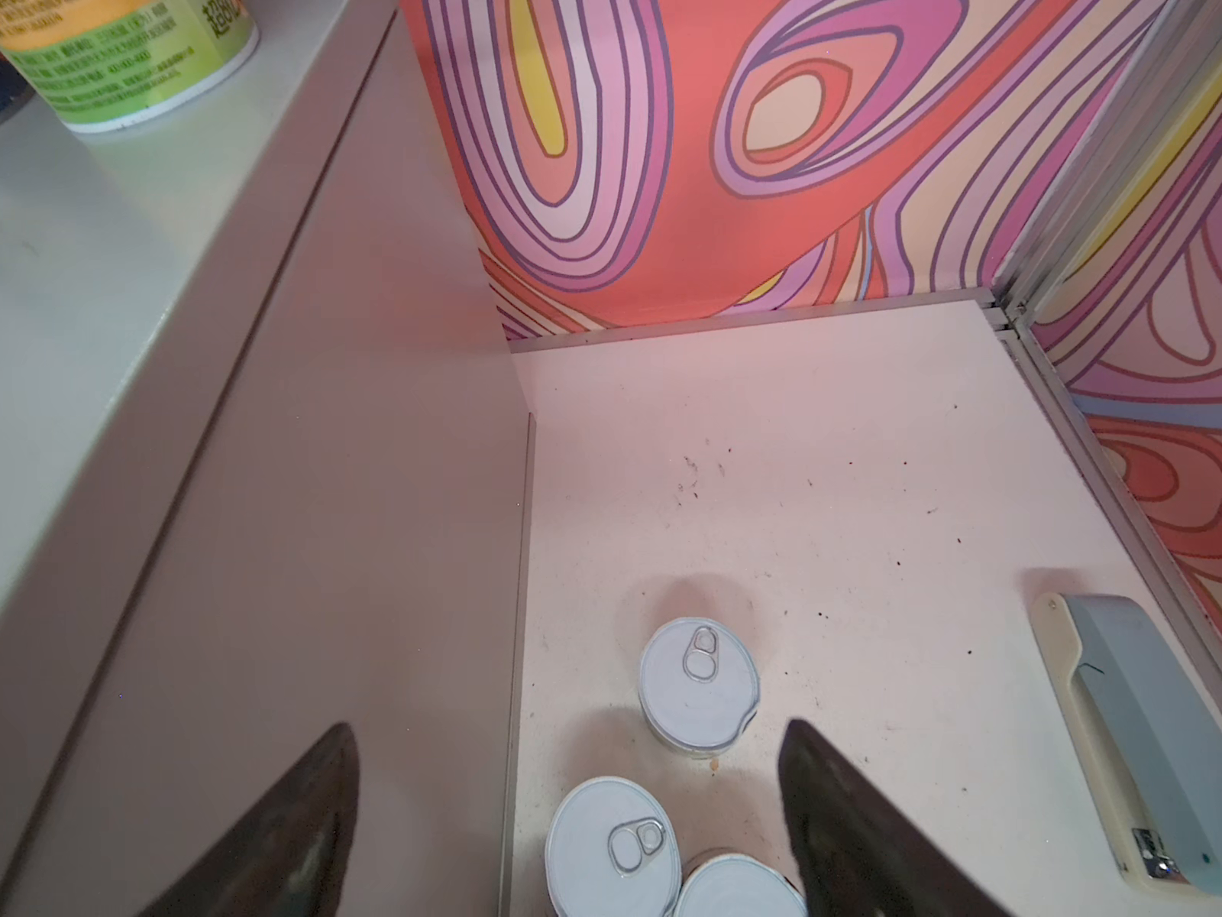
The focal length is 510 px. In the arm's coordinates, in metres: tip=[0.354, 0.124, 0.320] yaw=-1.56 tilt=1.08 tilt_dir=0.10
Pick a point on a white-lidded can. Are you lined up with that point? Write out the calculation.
White-lidded can: at (612, 857)
Spot straight below the gripper: (629, 809)
Offset right in the image ≈ -0.011 m
Offset up in the image ≈ -0.022 m
Image right, in the arm's axes = (cos(yaw), sin(yaw)) = (cos(-1.56), sin(-1.56)) = (0.011, -1.000)
Image up, in the arm's axes = (-sin(yaw), cos(yaw)) = (1.000, 0.011)
Move = offset right × image right + offset up × image up = -0.011 × (0.011, -1.000) + (-0.022) × (1.000, 0.011) = (-0.022, 0.011) m
Target = tip + move = (0.354, 0.124) + (-0.022, 0.011) = (0.332, 0.135) m
Distance to move = √((-0.022)² + 0.011²) = 0.025 m
Lined up (within 0.02 m)? 0.025 ≥ 0.02, so no
